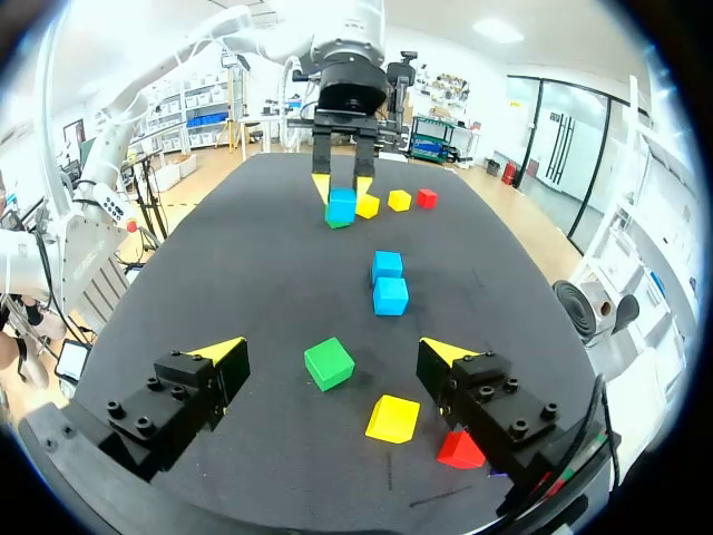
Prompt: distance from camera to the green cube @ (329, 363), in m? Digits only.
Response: 0.169

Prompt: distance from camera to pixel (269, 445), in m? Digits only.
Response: 0.133

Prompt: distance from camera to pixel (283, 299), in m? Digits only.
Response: 0.253

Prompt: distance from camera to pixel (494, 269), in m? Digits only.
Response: 0.322

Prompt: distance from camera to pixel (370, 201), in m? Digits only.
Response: 0.392

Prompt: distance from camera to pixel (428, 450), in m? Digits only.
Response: 0.134

